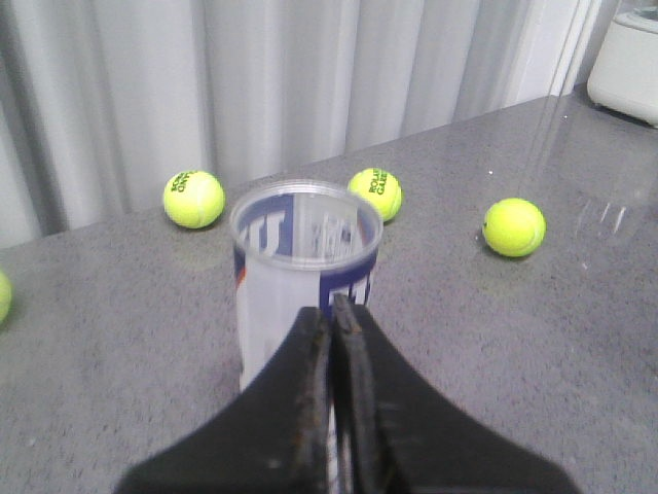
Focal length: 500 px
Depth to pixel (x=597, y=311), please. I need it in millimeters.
511
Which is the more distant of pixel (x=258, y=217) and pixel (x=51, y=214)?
pixel (x=51, y=214)
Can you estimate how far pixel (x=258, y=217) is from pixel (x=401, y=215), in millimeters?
385
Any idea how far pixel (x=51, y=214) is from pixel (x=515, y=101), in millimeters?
854
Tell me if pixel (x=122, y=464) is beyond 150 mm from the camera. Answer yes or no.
yes
